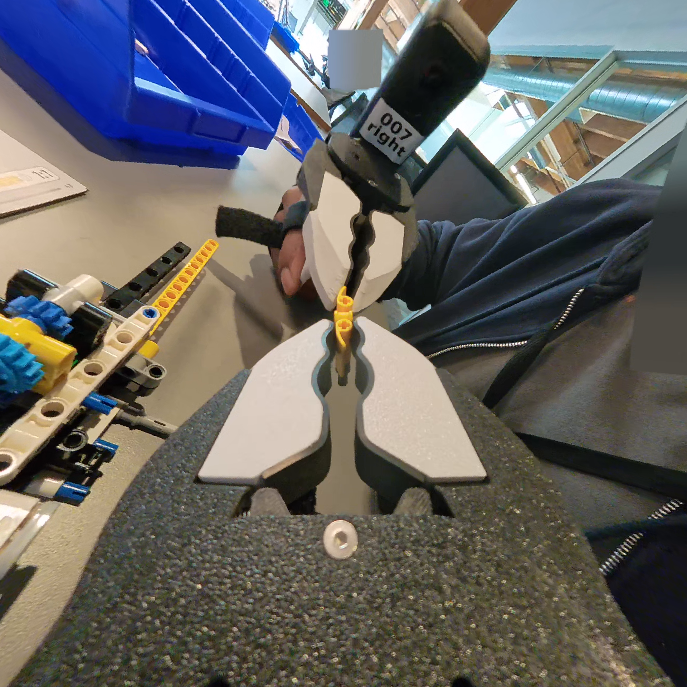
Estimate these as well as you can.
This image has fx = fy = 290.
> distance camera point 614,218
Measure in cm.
25.5 centimeters
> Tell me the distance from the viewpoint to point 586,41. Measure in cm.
238.7 centimeters
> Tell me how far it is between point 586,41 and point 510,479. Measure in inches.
156.0 inches
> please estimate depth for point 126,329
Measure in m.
0.109 meters
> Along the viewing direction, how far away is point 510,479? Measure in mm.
63 millimeters
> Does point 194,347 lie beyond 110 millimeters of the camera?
yep
